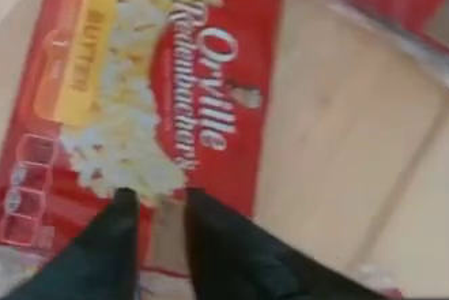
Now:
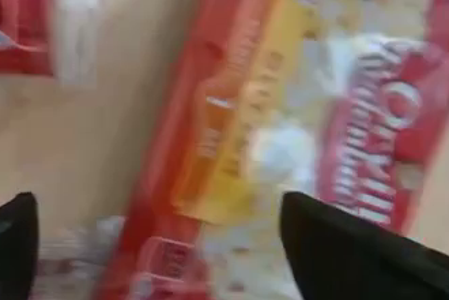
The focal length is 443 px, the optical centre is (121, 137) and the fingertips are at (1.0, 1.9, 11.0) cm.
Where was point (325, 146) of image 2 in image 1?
[157, 73]
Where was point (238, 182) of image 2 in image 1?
[84, 94]
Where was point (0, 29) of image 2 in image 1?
out of view
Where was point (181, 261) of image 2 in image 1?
[48, 152]
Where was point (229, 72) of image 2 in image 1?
[64, 25]
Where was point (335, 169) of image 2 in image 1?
[171, 90]
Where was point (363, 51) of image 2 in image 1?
[169, 8]
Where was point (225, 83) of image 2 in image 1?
[61, 31]
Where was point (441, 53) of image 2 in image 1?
[239, 6]
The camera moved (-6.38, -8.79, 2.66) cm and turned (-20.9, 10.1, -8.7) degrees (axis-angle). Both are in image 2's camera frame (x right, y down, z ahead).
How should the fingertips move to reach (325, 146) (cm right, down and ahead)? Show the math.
Same point in image 1: (157, 73)
Lens distortion: small
With the camera's turn undone = (157, 73) rotated by (20.9, -10.1, 8.7) degrees = (102, -108)
Disparity in y = -108 − 146 = -254 px
Pixels from centre = -108 − 137 = -245 px
Depth = (focal length × move down − pixels from centre × move ahead) ÷ disparity = (443 × (-8.79) − (-245) × 2.66) ÷ (-254) = (-3893.97 − (-651.7)) ÷ (-254) = -3242.27 ÷ (-254) = 12.8 cm
Right of the camera = (x − centre x) × depth ÷ focal length = (325 − 121) × 12.8 ÷ 443 = 5.9 cm
Down from the camera = (y − centre y) × depth ÷ focal length = (146 − 137) × 12.8 ÷ 443 = 0.3 cm
From the fingertips = (right, down, depth) − fingertips = (5.9, 0.3, 12.8) − (1.0, 1.9, 11.0) = (4.9, -1.6, 1.8) cm
Between the fingers? no
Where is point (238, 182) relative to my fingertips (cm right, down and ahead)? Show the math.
Same point in image 1: (84, 94)
Lens distortion: small
With the camera's turn undone = (84, 94) rotated by (20.9, -10.1, 8.7) degrees = (15, -100)
Disparity in y = -100 − 182 = -282 px
Pixels from centre = -100 − 137 = -237 px
Depth = (focal length × move down − pixels from centre × move ahead) ÷ disparity = (443 × (-8.79) − (-237) × 2.66) ÷ (-282) = (-3893.97 − (-630.42)) ÷ (-282) = -3263.55 ÷ (-282) = 11.6 cm
Right of the camera = (x − centre x) × depth ÷ focal length = (238 − 121) × 11.6 ÷ 443 = 3.1 cm
Down from the camera = (y − centre y) × depth ÷ focal length = (182 − 137) × 11.6 ÷ 443 = 1.2 cm
From the fingertips = (right, down, depth) − fingertips = (3.1, 1.2, 11.6) − (1.0, 1.9, 11.0) = (2.1, -0.7, 0.6) cm
Between the fingers? maybe
